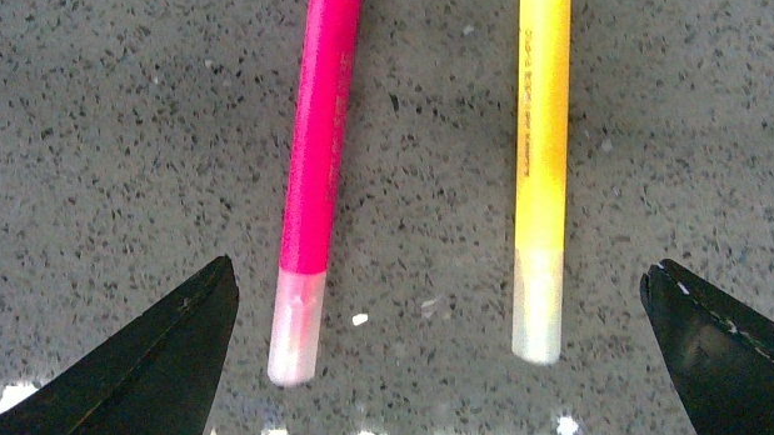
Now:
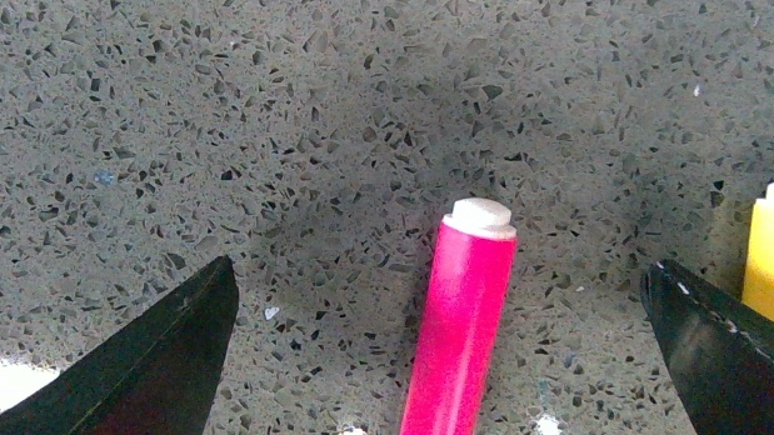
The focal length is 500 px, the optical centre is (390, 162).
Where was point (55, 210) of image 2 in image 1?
[64, 4]
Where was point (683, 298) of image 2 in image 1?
on the gripper
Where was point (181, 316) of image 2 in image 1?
on the gripper
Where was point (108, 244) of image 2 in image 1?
[100, 23]
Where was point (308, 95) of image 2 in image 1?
out of view
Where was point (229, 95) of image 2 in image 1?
out of view
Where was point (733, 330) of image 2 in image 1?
on the gripper
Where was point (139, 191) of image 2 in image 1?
out of view
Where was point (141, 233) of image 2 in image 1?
[122, 14]
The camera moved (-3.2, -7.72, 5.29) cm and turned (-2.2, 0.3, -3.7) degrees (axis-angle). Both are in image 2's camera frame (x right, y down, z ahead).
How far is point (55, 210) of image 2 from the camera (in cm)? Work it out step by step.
Same point in image 1: (64, 4)
Lens distortion: small
With the camera's turn undone = (64, 4) rotated by (2.2, -0.3, 3.7) degrees = (67, -39)
Disparity in y = -39 - 210 = -249 px
Pixels from centre = -39 - 162 = -201 px
Depth = (focal length * move down - pixels from centre * move ahead) / disparity = (500 * (-7.72) - (-201) * 5.29) / (-249) = (-3860 - (-1063.29)) / (-249) = -2796.71 / (-249) = 11.2 cm
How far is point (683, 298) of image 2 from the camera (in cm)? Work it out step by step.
Same point in image 1: it moves with the camera, so can't triangulate
Estimated depth ~ 8.6 cm
